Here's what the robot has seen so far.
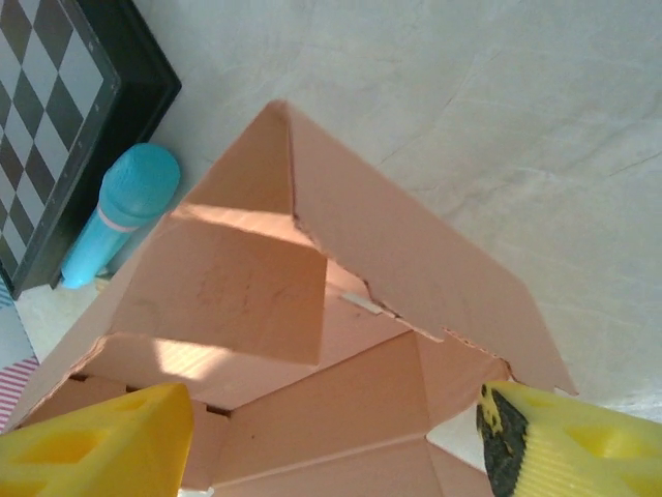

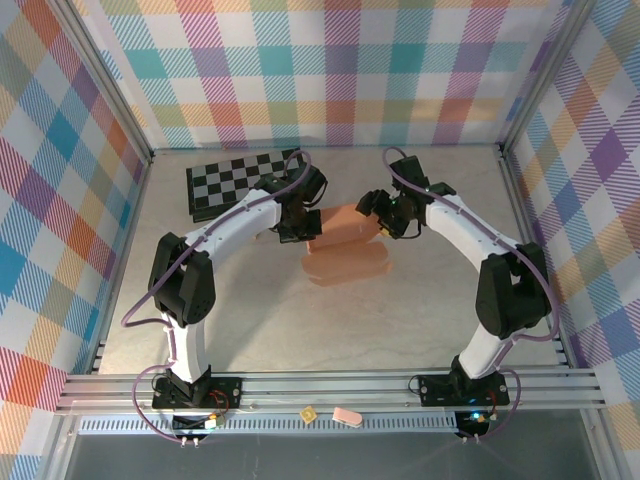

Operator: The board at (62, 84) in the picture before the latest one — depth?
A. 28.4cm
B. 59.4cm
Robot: A. 28.4cm
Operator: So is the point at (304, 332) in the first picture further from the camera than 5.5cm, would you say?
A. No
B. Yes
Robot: B. Yes
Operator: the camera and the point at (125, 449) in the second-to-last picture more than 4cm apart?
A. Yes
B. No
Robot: A. Yes
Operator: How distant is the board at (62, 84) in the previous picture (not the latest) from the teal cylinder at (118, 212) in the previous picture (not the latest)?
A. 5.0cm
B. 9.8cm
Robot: B. 9.8cm
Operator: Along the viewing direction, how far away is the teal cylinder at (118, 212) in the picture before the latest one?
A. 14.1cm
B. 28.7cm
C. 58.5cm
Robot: B. 28.7cm
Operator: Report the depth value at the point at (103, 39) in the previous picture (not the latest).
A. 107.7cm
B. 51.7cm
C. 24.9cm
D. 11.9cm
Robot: C. 24.9cm
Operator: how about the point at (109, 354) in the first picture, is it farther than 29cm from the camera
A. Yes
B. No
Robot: B. No
